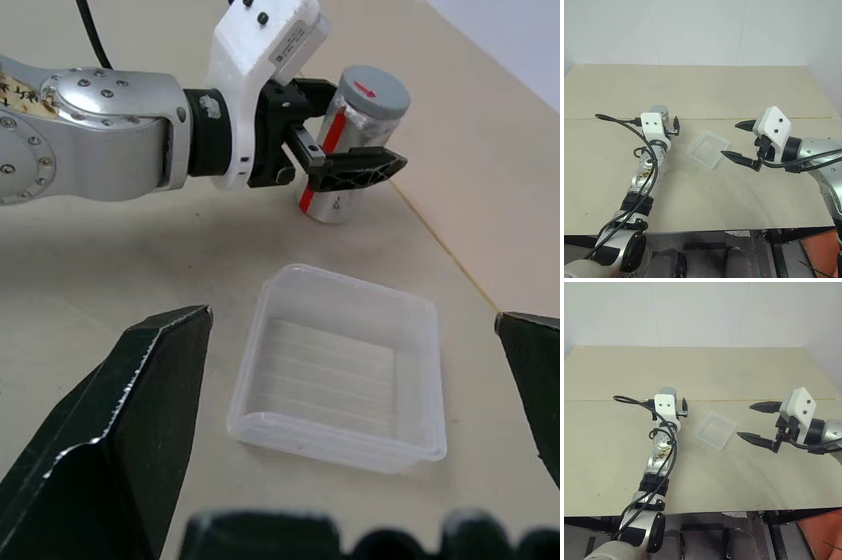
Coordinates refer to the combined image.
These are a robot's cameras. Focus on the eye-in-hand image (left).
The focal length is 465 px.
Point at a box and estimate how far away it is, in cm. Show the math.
Position in the image: (338, 371)
Edge pixels: (246, 346), (441, 394)
Size in pixels = sqrt((441 - 246)**2 + (394 - 346)**2) = 201 px
Actual size ~ 12.0 cm
Distance from the camera = focal length * actual size / size in pixels = 465 * 12.0 / 201 = 27.8 cm
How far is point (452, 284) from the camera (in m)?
0.381
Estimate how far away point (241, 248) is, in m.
0.336
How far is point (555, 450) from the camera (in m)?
0.081
